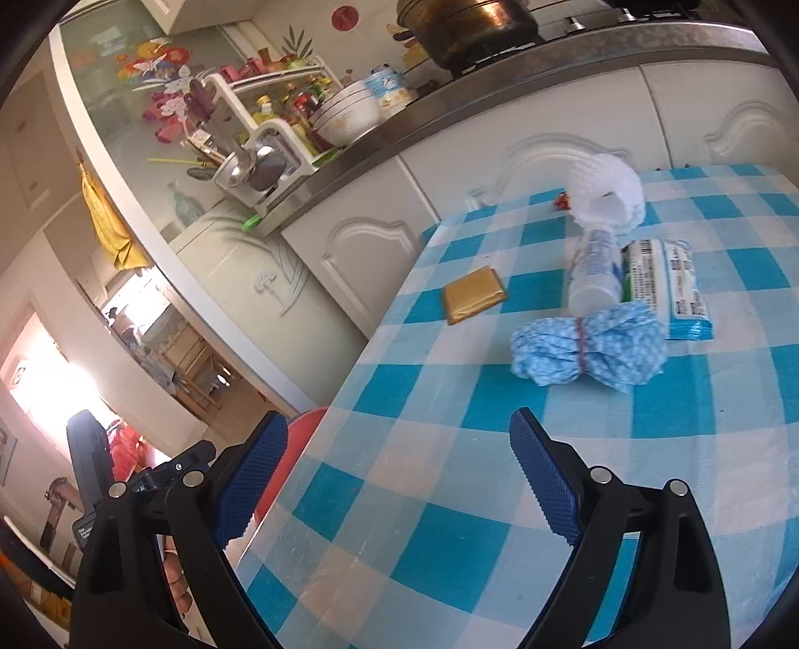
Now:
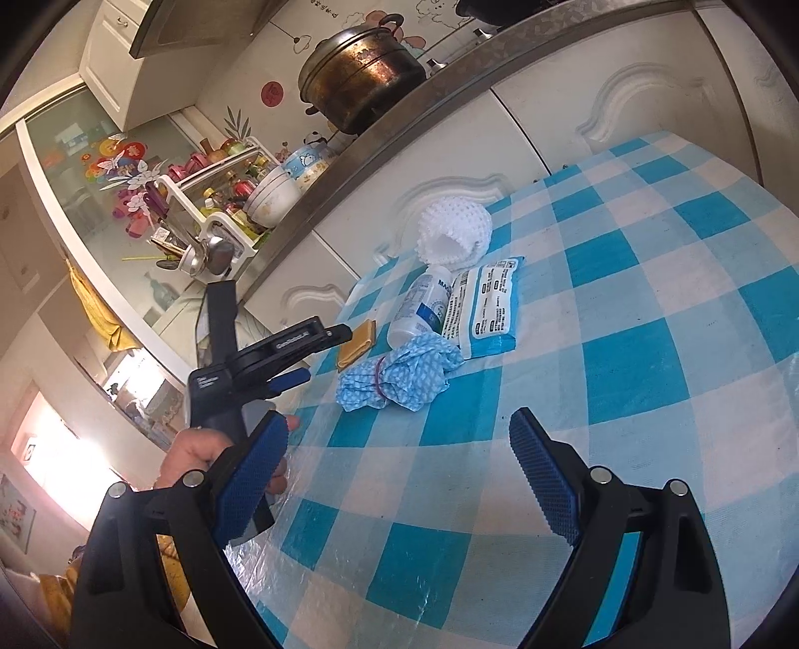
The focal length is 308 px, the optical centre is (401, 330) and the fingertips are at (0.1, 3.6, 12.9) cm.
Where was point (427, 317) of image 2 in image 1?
[620, 280]
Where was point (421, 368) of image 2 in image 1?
[642, 341]
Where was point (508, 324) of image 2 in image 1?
[704, 310]
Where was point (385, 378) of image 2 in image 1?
[598, 347]
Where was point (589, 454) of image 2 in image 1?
[788, 453]
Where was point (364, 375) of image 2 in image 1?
[563, 338]
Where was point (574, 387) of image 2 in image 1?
[771, 388]
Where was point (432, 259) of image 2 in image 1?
[585, 216]
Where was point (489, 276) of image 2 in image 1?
[674, 253]
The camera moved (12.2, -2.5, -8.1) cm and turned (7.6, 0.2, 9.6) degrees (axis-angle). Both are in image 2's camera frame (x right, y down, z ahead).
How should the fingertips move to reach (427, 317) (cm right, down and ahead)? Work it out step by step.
In image 1: (620, 280)
Lens distortion: too large to triangulate
Depth ≈ 25.8 cm
Right of the camera = (x - centre x) * depth / focal length = (427 - 401) * 25.8 / 308 = 2.2 cm
Down from the camera = (y - centre y) * depth / focal length = (317 - 330) * 25.8 / 308 = -1.1 cm
Offset = (right, down, depth) - fingertips = (2.2, -1.1, 25.8) - (0.1, 3.6, 12.9) = (2.1, -4.7, 12.9) cm
Would closing now pinch that exact spot? no
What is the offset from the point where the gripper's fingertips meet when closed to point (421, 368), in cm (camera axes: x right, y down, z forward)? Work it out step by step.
In image 1: (642, 341)
Lens distortion: too large to triangulate
Depth ≈ 21.7 cm
Right of the camera = (x - centre x) * depth / focal length = (421 - 401) * 21.7 / 308 = 1.4 cm
Down from the camera = (y - centre y) * depth / focal length = (368 - 330) * 21.7 / 308 = 2.7 cm
Offset = (right, down, depth) - fingertips = (1.4, 2.7, 21.7) - (0.1, 3.6, 12.9) = (1.3, -0.9, 8.8) cm
Would closing now pinch that exact spot? no
